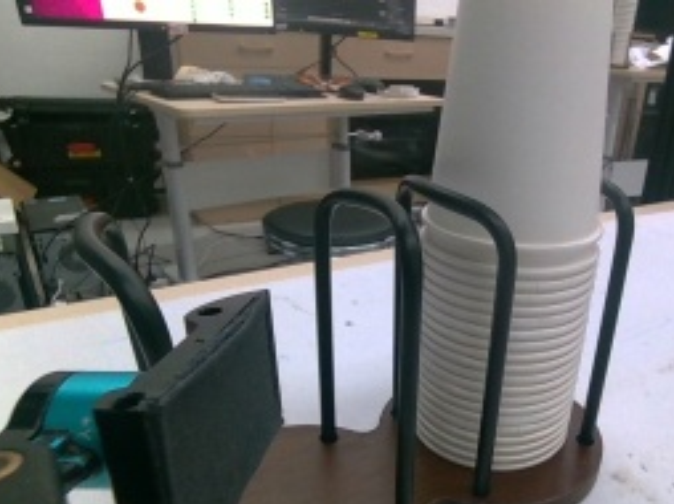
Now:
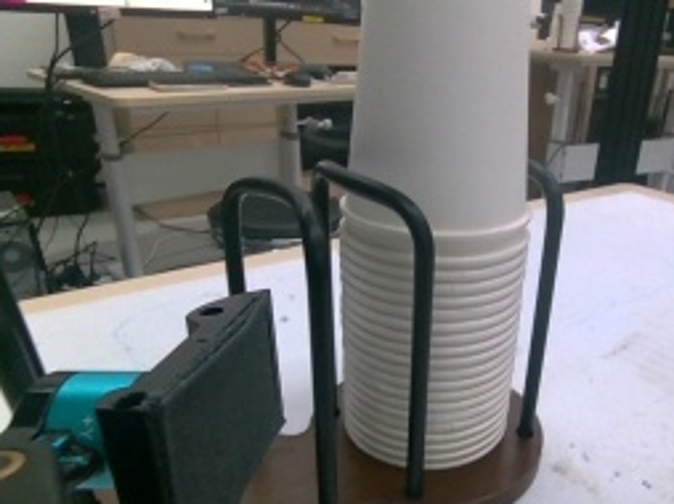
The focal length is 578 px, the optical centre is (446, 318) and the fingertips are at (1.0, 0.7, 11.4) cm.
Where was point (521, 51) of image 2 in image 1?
[603, 77]
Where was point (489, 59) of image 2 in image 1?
[574, 79]
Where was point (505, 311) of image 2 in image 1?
[574, 322]
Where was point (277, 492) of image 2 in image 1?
[350, 484]
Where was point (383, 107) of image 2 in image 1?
[469, 124]
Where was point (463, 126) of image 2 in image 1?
[545, 145]
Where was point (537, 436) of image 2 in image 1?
[597, 444]
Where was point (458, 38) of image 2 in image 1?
[546, 62]
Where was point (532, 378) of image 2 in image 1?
[595, 387]
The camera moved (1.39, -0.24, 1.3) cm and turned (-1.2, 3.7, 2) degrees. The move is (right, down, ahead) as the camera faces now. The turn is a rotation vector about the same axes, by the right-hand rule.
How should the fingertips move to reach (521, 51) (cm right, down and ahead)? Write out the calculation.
Match in image 1: (603, 77)
Lens distortion: small
Corrected for the turn = (603, 77) rotated by (1.2, -3.7, -2) degrees = (556, 62)
Shift in x = 556 − 521 = 35 px
Pixels from centre = 556 − 446 = 110 px
Depth = (focal length × move right − pixels from centre × move ahead) / shift = (578 × 1.39 − 110 × 1.3) / 35 = (803.42 − 143) / 35 = 660.42 / 35 = 18.9 cm
Right of the camera = (x − centre x) × depth / focal length = (521 − 446) × 18.9 / 578 = 2.5 cm
Down from the camera = (y − centre y) × depth / focal length = (51 − 318) × 18.9 / 578 = -8.7 cm
Offset = (right, down, depth) − fingertips = (2.5, -8.7, 18.9) − (1.0, 0.7, 11.4) = (1.5, -9.4, 7.5) cm
Between the fingers? no
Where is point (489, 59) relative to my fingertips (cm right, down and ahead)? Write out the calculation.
Match in image 1: (574, 79)
Lens distortion: small
Corrected for the turn = (574, 79) rotated by (1.2, -3.7, -2) degrees = (528, 64)
Shift in x = 528 − 489 = 39 px
Pixels from centre = 528 − 446 = 82 px
Depth = (focal length × move right − pixels from centre × move ahead) / shift = (578 × 1.39 − 82 × 1.3) / 39 = (803.42 − 106.6) / 39 = 696.82 / 39 = 17.9 cm
Right of the camera = (x − centre x) × depth / focal length = (489 − 446) × 17.9 / 578 = 1.3 cm
Down from the camera = (y − centre y) × depth / focal length = (59 − 318) × 17.9 / 578 = -8.0 cm
Offset = (right, down, depth) − fingertips = (1.3, -8.0, 17.9) − (1.0, 0.7, 11.4) = (0.3, -8.7, 6.5) cm
Between the fingers? no
